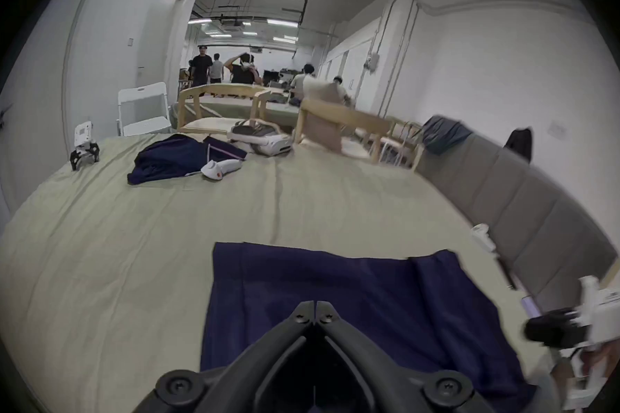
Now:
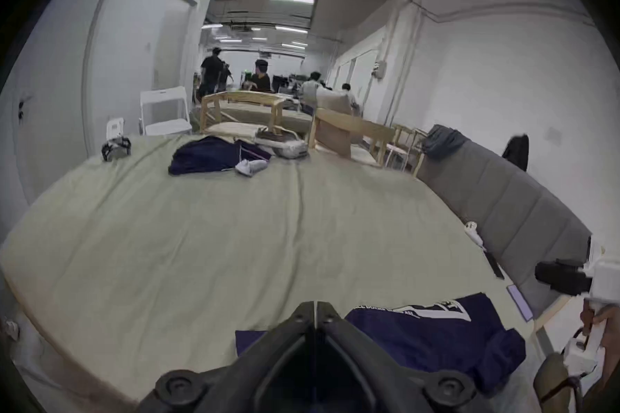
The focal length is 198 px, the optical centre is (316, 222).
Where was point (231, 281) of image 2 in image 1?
[177, 331]
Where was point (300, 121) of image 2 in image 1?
[287, 114]
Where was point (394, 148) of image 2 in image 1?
[389, 142]
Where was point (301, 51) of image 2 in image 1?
[292, 45]
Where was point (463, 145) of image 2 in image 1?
[466, 139]
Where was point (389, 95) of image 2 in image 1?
[382, 87]
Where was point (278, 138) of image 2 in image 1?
[256, 132]
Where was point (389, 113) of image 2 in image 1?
[382, 104]
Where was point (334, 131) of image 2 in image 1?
[322, 124]
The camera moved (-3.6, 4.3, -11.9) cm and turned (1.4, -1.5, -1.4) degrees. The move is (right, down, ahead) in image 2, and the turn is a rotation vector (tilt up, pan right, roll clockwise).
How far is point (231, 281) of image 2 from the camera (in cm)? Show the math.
Same point in image 1: (177, 331)
Lens distortion: too large to triangulate
Estimated depth ~ 31.7 cm
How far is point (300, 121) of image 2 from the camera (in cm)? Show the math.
Same point in image 1: (287, 114)
Lens distortion: too large to triangulate
Estimated depth ~ 191.6 cm
